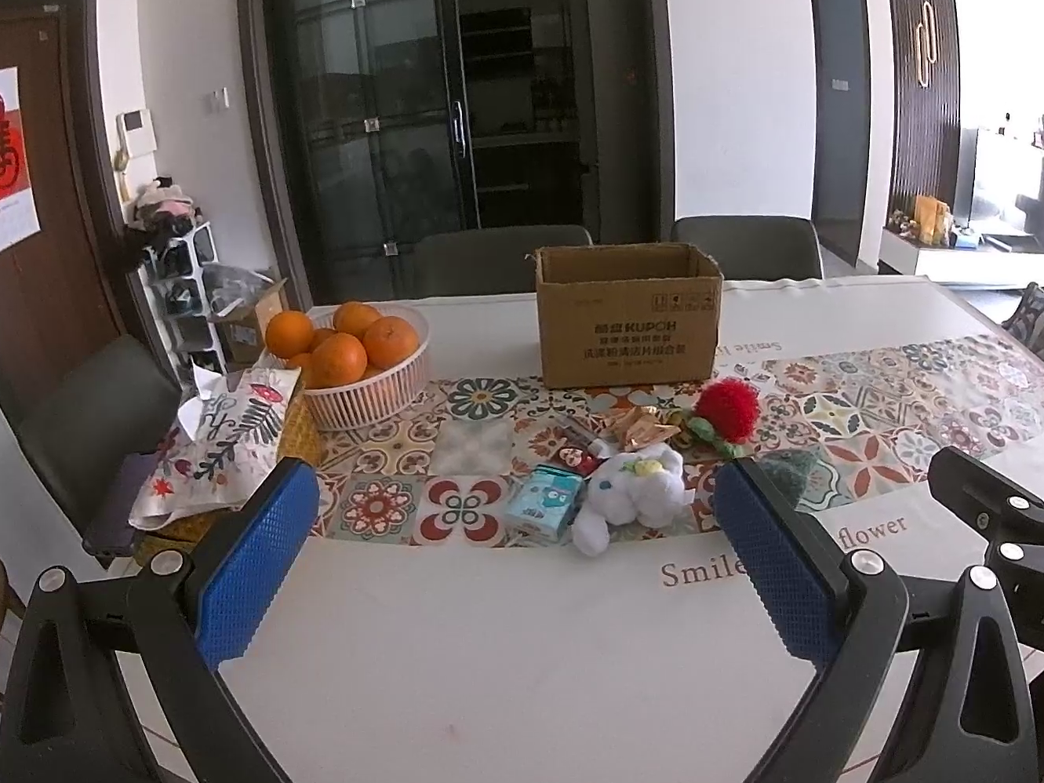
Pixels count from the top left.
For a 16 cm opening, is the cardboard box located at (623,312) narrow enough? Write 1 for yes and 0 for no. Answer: 0
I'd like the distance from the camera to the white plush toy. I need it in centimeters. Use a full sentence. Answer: The white plush toy sits 40.5 cm from the camera.
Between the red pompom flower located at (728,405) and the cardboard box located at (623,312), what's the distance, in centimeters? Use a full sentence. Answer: The segment joining the red pompom flower located at (728,405) and the cardboard box located at (623,312) has a length of 17.0 cm.
